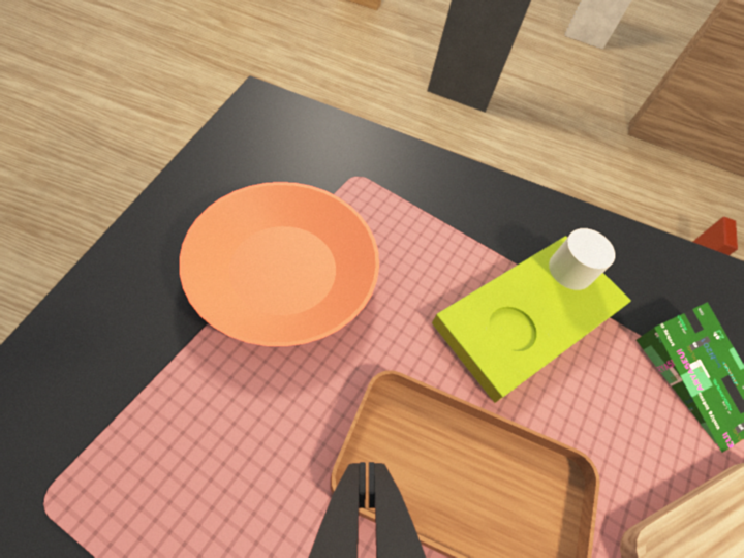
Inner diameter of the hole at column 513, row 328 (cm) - 4 centimeters
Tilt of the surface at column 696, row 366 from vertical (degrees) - 76 degrees
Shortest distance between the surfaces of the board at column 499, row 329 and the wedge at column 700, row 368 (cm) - 3 centimeters
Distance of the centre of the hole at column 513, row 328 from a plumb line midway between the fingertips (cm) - 19 centimeters
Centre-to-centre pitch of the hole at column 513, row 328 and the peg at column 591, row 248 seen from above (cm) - 8 centimeters
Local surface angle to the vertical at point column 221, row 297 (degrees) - 59 degrees
